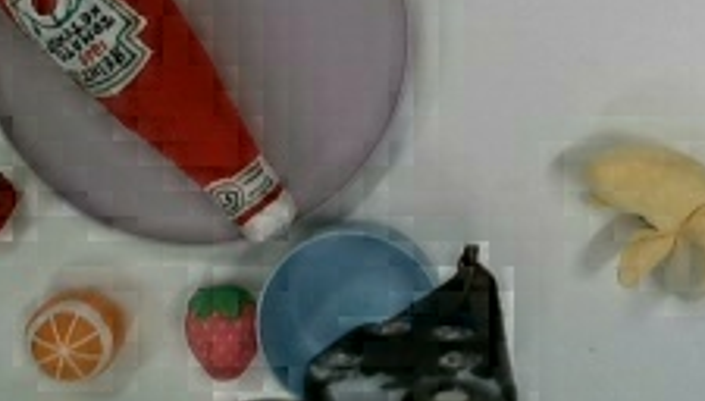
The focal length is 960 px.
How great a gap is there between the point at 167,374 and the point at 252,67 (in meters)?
0.186

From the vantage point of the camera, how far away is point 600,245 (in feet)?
1.841

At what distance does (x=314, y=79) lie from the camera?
568 mm

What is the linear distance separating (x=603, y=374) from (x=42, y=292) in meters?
0.330

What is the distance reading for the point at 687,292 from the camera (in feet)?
1.832

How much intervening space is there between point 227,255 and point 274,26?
0.450ft

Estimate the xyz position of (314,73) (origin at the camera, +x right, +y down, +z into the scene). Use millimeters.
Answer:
(-22, -75, 568)

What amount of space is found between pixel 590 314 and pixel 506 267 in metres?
0.057

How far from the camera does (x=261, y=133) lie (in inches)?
22.36

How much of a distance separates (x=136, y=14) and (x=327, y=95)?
0.393 feet

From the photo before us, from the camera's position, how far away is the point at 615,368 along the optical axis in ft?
1.853

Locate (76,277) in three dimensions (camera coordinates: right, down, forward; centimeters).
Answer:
(-15.9, 4.4, 58.5)

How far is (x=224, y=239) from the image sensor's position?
569mm

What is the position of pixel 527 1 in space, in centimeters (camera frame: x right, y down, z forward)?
(10.3, -11.7, 55.6)

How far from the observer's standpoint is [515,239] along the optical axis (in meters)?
0.564

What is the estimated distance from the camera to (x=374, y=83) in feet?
1.869

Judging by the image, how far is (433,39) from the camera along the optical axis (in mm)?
565

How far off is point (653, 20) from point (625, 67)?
0.033 m
